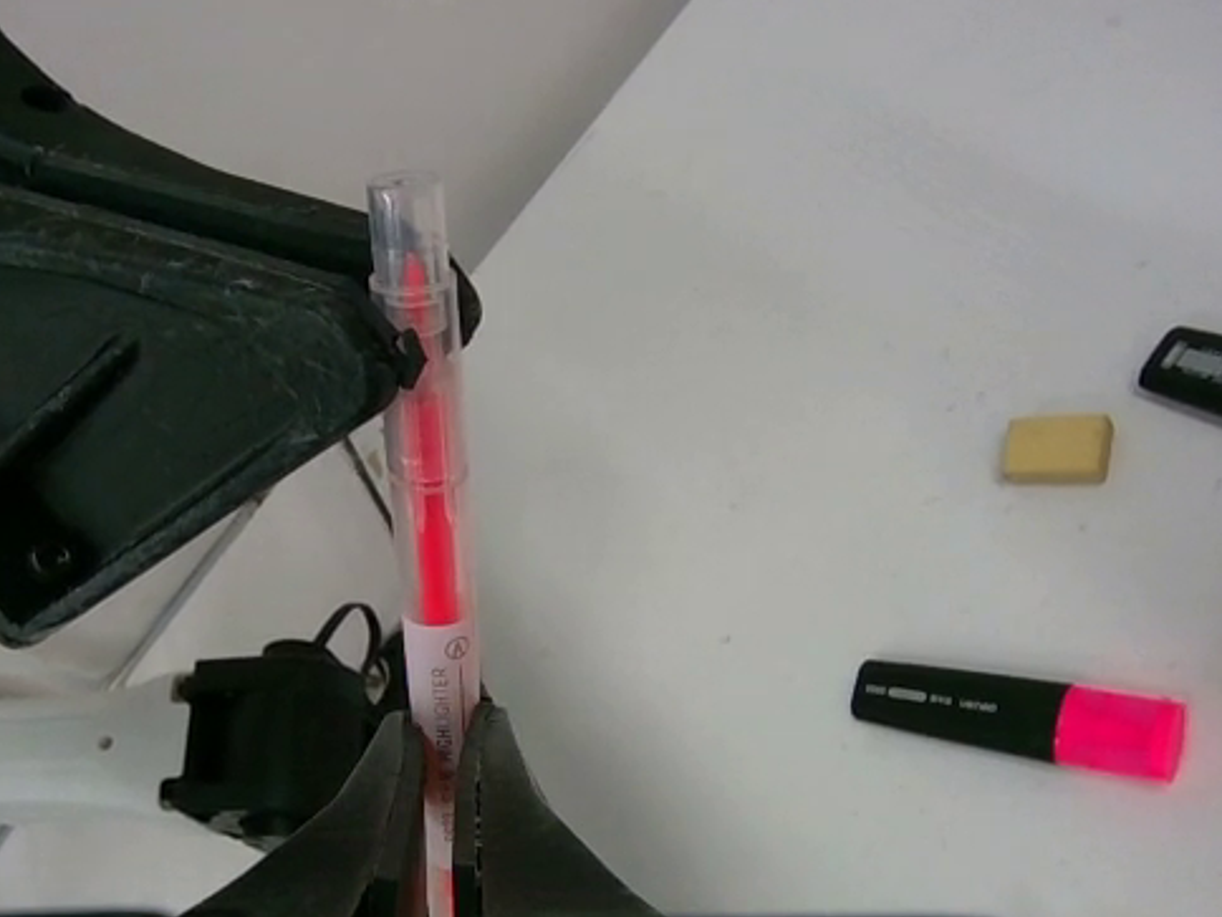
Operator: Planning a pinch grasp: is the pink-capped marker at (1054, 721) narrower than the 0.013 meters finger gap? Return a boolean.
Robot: false
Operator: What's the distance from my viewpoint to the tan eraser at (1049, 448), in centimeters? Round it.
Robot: 35
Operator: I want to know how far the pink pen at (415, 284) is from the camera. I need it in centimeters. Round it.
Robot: 11
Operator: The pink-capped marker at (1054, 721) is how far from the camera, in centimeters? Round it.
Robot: 32
